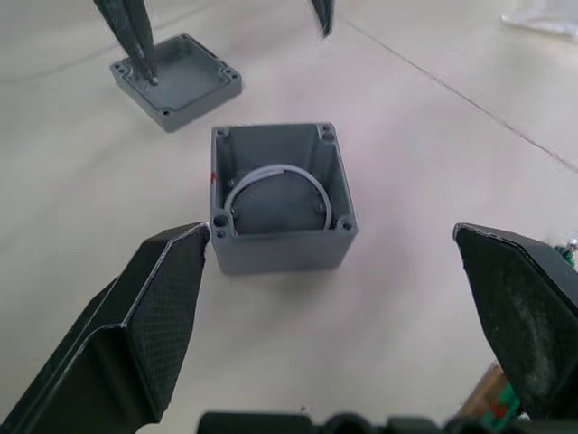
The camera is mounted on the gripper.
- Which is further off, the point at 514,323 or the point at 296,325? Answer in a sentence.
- In this photo, of the point at 514,323 and the point at 296,325, the more distant one is the point at 296,325.
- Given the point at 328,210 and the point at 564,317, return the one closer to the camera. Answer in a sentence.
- Of the point at 564,317 and the point at 328,210, the one nearer the lens is the point at 564,317.
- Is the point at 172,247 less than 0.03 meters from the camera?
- no
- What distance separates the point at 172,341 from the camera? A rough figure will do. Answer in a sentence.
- From the viewpoint of this photo, the point at 172,341 is 0.08 meters away.
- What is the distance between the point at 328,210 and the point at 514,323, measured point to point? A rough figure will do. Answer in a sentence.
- As the crow flies, the point at 328,210 to the point at 514,323 is 0.11 meters.
